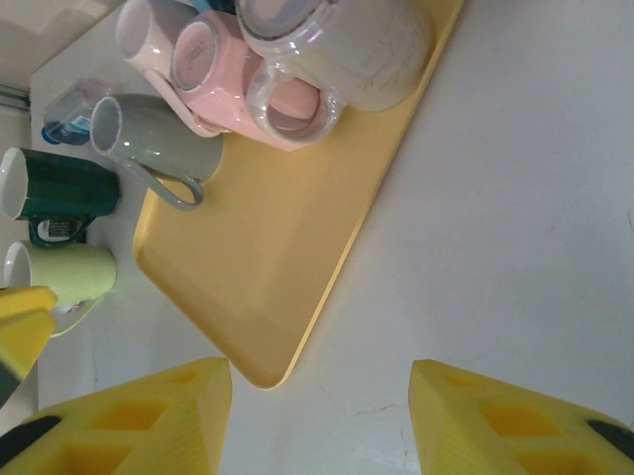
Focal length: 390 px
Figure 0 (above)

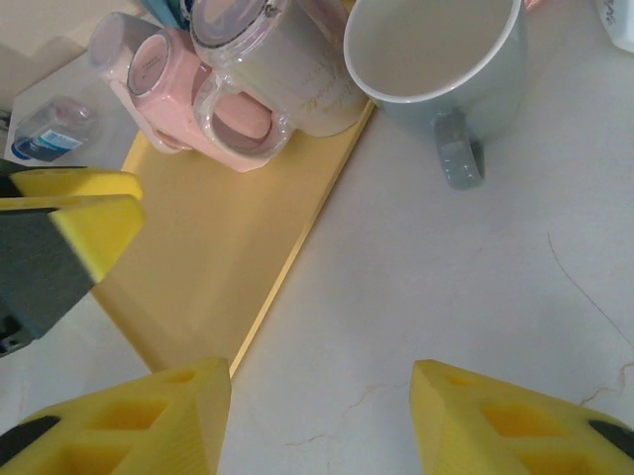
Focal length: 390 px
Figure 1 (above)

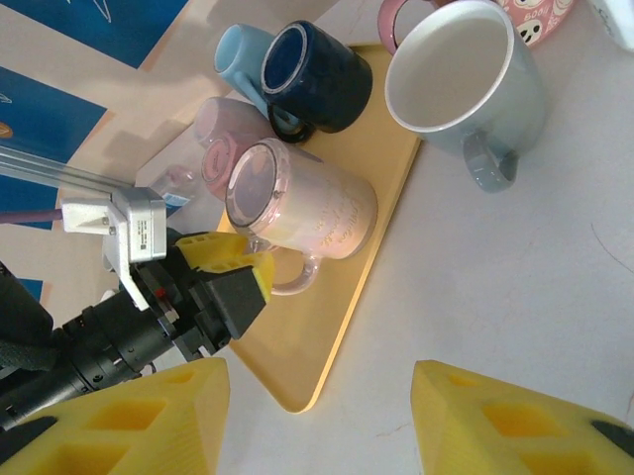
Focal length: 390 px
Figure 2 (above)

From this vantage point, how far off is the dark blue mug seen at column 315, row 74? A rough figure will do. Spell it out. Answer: three hundred sixty-two millimetres
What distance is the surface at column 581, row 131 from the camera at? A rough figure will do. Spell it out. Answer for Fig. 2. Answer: two hundred sixty millimetres
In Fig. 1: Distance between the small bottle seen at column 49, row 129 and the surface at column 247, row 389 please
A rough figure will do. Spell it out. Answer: four hundred sixteen millimetres
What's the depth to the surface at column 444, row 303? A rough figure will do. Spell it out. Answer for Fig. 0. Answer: two hundred seventy-four millimetres
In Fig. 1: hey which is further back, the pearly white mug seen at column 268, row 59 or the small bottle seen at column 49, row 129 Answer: the small bottle
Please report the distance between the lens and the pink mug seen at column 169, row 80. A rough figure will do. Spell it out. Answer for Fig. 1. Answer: two hundred fifty-seven millimetres
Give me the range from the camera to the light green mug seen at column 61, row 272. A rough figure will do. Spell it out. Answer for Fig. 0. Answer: four hundred fifty-four millimetres
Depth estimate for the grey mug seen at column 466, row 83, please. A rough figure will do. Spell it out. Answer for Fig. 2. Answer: two hundred thirty millimetres
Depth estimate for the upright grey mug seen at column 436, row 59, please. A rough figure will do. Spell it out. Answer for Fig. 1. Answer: one hundred eighty-one millimetres
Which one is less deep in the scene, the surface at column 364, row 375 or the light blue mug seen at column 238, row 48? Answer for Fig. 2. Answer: the surface at column 364, row 375
